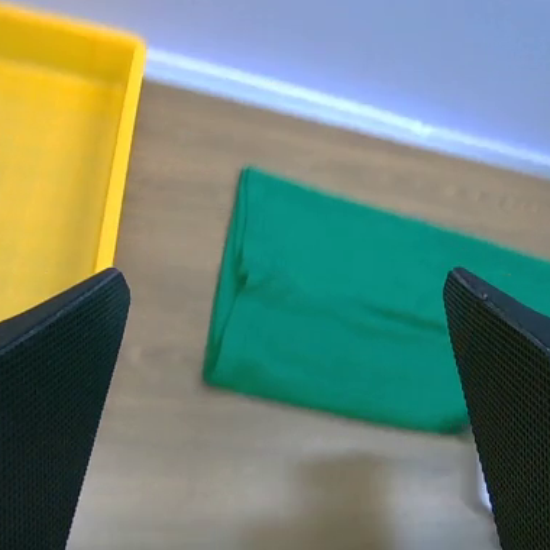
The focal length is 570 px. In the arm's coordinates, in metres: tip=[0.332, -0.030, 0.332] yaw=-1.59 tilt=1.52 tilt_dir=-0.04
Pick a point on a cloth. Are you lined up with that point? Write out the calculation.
Cloth: at (329, 320)
Going straight down, the gripper lands at: (133, 490)
Gap right in the picture ≈ 0.154 m
Gap up in the picture ≈ 0.156 m
Picture right, in the arm's axes = (cos(yaw), sin(yaw)) = (cos(-1.59), sin(-1.59)) = (-0.019, -1.000)
Picture up, in the arm's axes = (-sin(yaw), cos(yaw)) = (1.000, -0.019)
Move = gap right * picture right + gap up * picture up = 0.154 * (-0.019, -1.000) + 0.156 * (1.000, -0.019) = (0.153, -0.157) m
Target = tip + move = (0.332, -0.030) + (0.153, -0.157) = (0.485, -0.187) m
Length of the move = sqrt(0.153^2 + (-0.157)^2) = 0.219 m
Lined up (within 0.02 m)? 0.219 >= 0.02, so no
